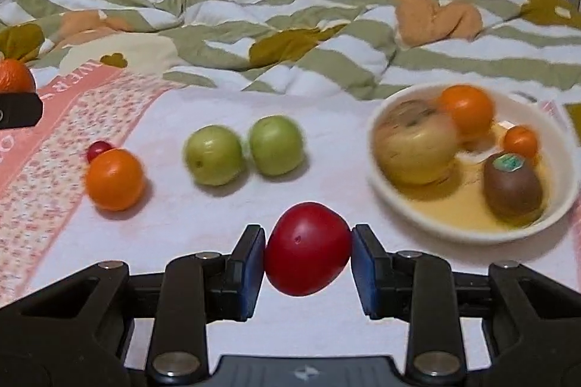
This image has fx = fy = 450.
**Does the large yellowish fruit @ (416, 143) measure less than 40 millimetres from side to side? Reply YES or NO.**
NO.

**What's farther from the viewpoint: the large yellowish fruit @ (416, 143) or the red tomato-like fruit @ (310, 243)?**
The large yellowish fruit.

